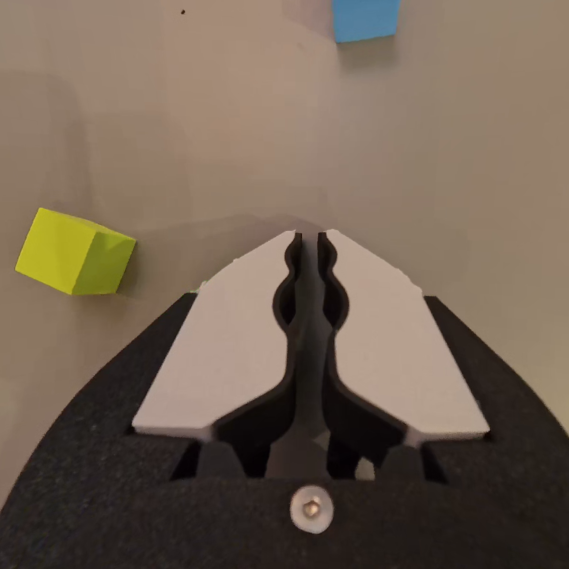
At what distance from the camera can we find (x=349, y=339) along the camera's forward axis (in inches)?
3.20

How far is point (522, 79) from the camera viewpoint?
13.0 centimetres

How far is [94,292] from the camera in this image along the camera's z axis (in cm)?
14.7

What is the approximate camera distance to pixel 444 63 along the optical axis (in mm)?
135

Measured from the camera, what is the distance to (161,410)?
6.9 cm

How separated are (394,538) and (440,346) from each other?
0.137 feet

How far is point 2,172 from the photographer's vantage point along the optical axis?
0.172m

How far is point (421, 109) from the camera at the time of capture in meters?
0.137

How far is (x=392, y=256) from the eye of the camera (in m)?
0.140

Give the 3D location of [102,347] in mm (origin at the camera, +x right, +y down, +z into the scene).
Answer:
(-78, 26, 162)

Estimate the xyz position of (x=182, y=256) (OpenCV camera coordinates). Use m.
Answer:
(-0.043, -0.013, 0.156)

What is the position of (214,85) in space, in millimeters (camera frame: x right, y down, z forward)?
(-30, -88, 153)

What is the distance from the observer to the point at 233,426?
6.7 centimetres
